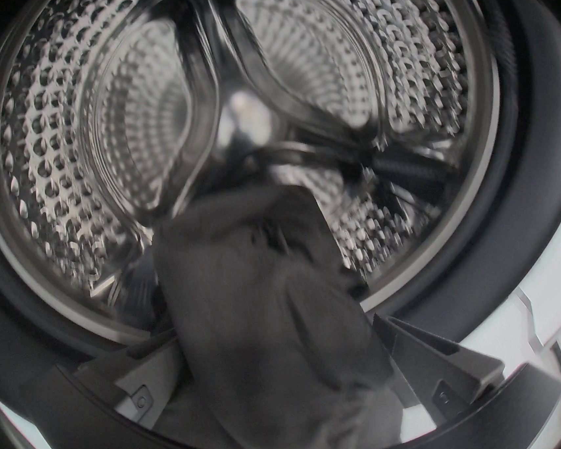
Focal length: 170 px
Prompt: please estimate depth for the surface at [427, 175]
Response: 0.162 m

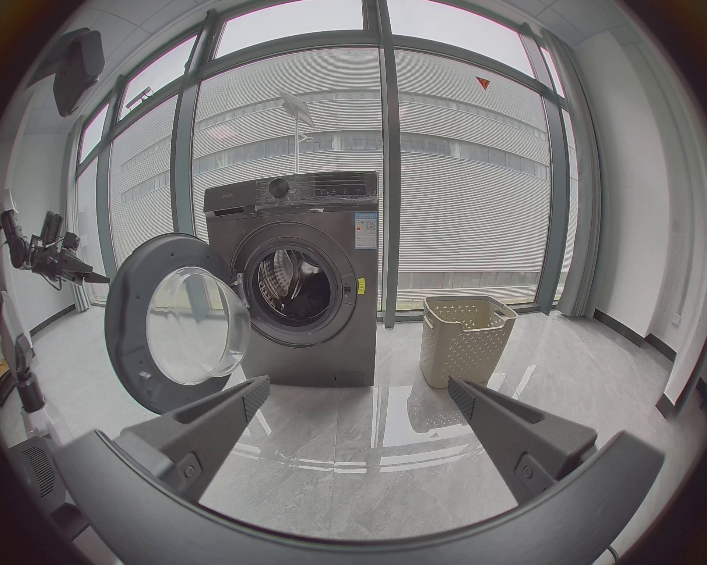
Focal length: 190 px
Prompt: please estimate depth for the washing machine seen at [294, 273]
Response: 0.689 m

